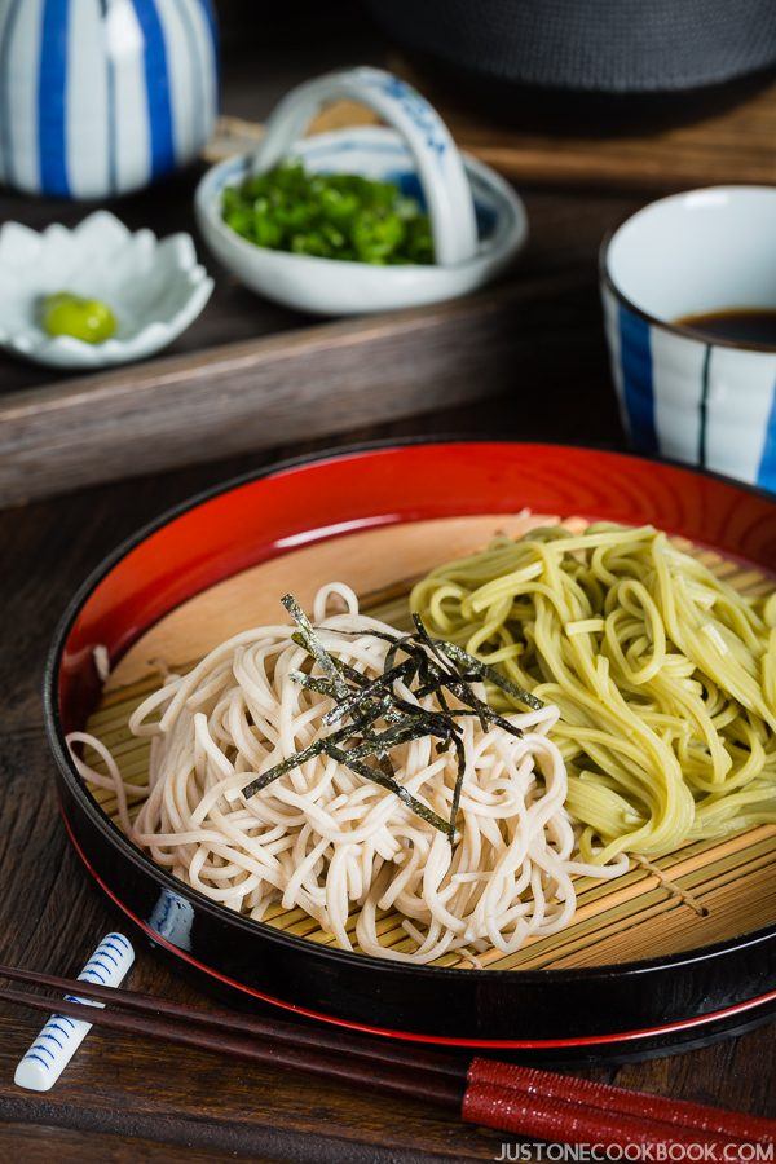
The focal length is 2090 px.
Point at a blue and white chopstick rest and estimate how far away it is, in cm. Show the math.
Location: (70, 1028)
Edge pixels: (27, 1088), (126, 938)
Size in pixels = sqrt((126 - 27)**2 + (1088 - 938)**2) = 180 px
Real size ~ 4.2 cm
Depth = focal length * real size / size in pixels = 2090 * 4.2 / 180 = 48.8 cm
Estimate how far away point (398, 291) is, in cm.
71.8
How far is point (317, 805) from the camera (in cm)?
50.8
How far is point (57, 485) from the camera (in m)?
0.703
